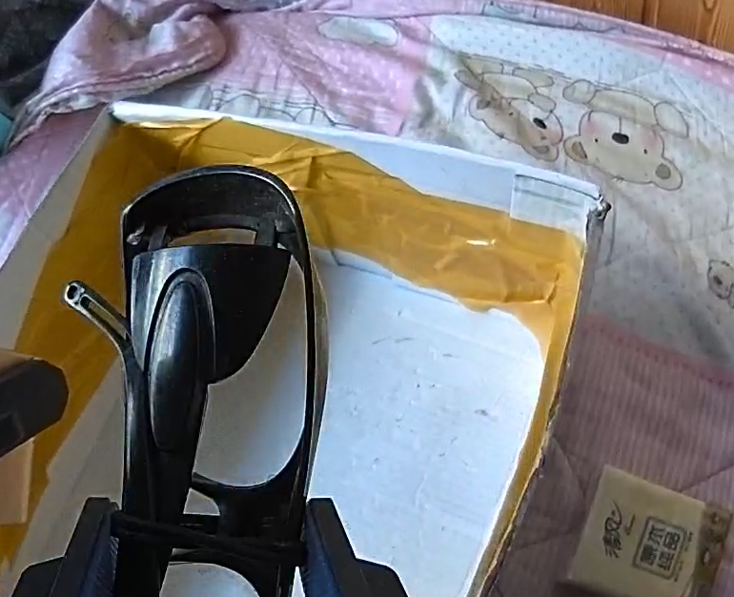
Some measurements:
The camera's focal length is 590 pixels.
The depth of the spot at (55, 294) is 25.4 centimetres.
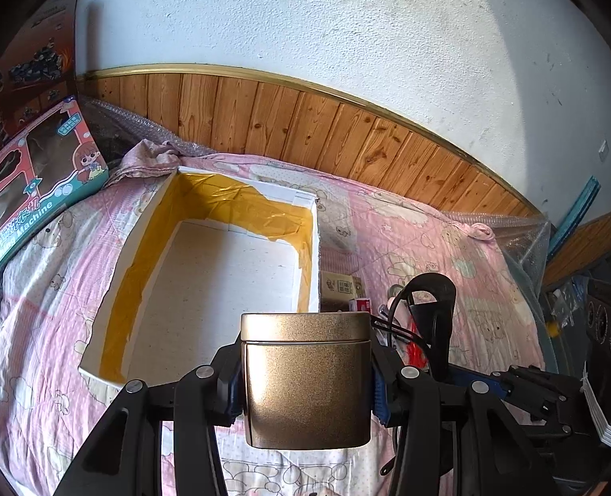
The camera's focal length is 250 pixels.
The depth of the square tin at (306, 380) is 7.3 centimetres.
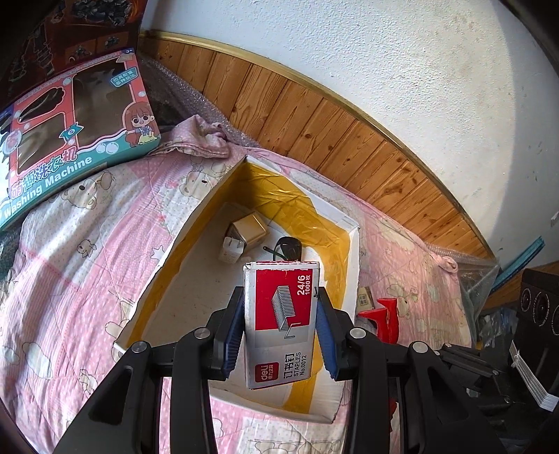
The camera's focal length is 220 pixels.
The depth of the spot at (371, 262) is 50.7 centimetres.
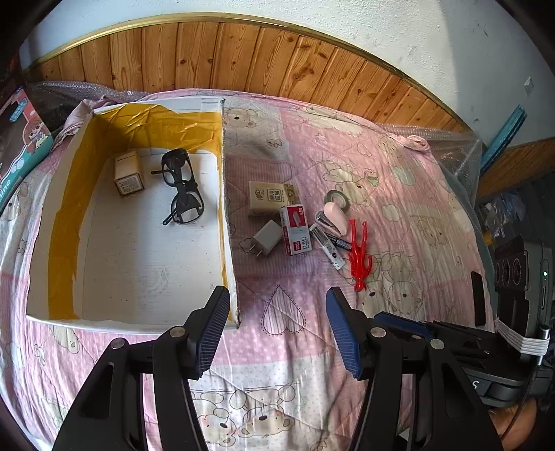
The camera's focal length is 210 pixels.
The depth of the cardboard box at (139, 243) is 25.8 centimetres.
